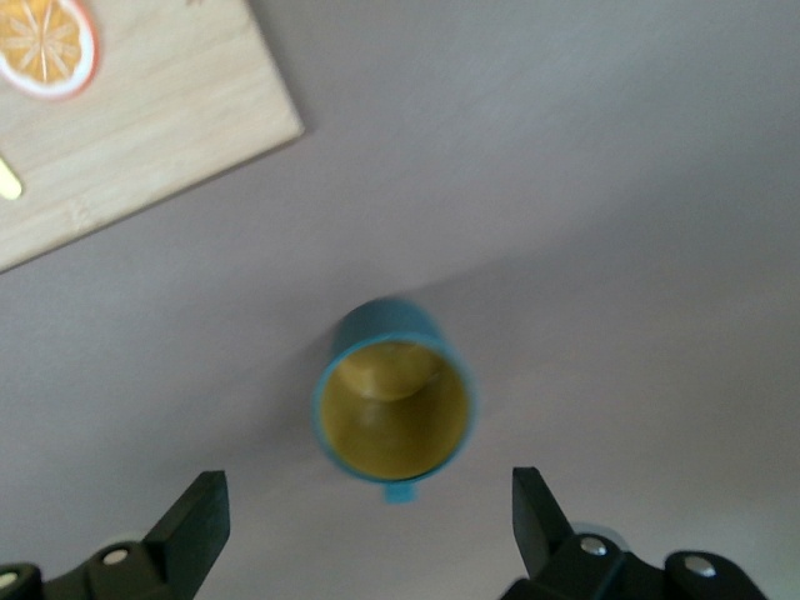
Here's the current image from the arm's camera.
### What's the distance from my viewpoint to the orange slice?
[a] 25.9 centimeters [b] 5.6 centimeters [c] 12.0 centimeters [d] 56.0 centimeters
a

